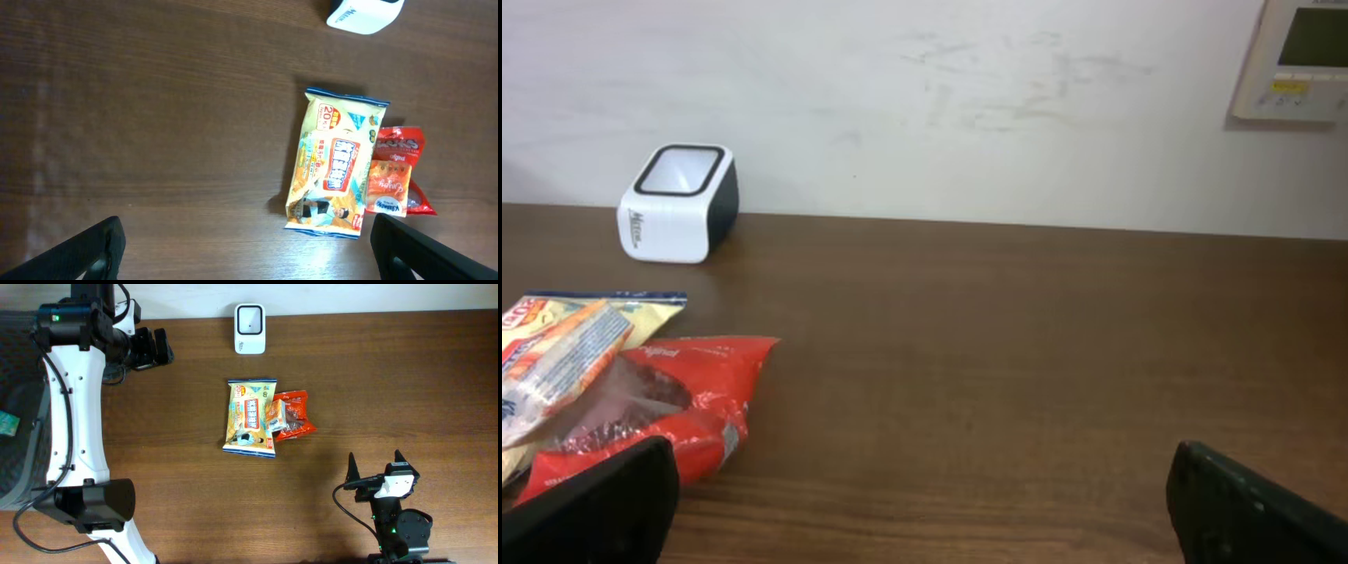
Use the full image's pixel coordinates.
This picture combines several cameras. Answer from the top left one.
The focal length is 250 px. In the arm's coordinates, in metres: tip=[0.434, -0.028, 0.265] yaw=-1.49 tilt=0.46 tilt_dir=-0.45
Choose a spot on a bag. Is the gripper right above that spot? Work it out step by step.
Bag: at (333, 163)
Going straight down, the gripper lands at: (202, 151)
Offset right in the image ≈ 0.196 m
Offset up in the image ≈ -0.018 m
Image right, in the arm's axes = (cos(yaw), sin(yaw)) = (cos(-1.49), sin(-1.49)) = (0.081, -0.997)
Image up, in the arm's axes = (-sin(yaw), cos(yaw)) = (0.997, 0.081)
Move = offset right × image right + offset up × image up = 0.196 × (0.081, -0.997) + (-0.018) × (0.997, 0.081) = (-0.002, -0.197) m
Goal = tip + move = (0.434, -0.028) + (-0.002, -0.197) = (0.432, -0.225) m
Length of the move = √((-0.002)² + (-0.197)²) = 0.197 m
Lined up (within 0.02 m)? 0.197 ≥ 0.02, so no
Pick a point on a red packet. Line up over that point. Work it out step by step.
Red packet: at (404, 143)
Going straight down, the gripper lands at: (202, 151)
Offset right in the image ≈ 0.327 m
Offset up in the image ≈ 0.012 m
Image right, in the arm's axes = (cos(yaw), sin(yaw)) = (cos(-1.49), sin(-1.49)) = (0.081, -0.997)
Image up, in the arm's axes = (-sin(yaw), cos(yaw)) = (0.997, 0.081)
Move = offset right × image right + offset up × image up = 0.327 × (0.081, -0.997) + 0.012 × (0.997, 0.081) = (0.038, -0.325) m
Goal = tip + move = (0.434, -0.028) + (0.038, -0.325) = (0.472, -0.353) m
Length of the move = √(0.038² + (-0.325)²) = 0.327 m
Lined up before moving (within 0.02 m)? 0.327 ≥ 0.02, so no
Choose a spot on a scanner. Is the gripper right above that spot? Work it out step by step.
Scanner: at (364, 12)
Going straight down, the gripper lands at: (202, 151)
Offset right in the image ≈ 0.217 m
Offset up in the image ≈ 0.197 m
Image right, in the arm's axes = (cos(yaw), sin(yaw)) = (cos(-1.49), sin(-1.49)) = (0.081, -0.997)
Image up, in the arm's axes = (-sin(yaw), cos(yaw)) = (0.997, 0.081)
Move = offset right × image right + offset up × image up = 0.217 × (0.081, -0.997) + 0.197 × (0.997, 0.081) = (0.214, -0.200) m
Goal = tip + move = (0.434, -0.028) + (0.214, -0.200) = (0.648, -0.228) m
Length of the move = √(0.214² + (-0.200)²) = 0.293 m
Lined up (within 0.02 m)? 0.293 ≥ 0.02, so no
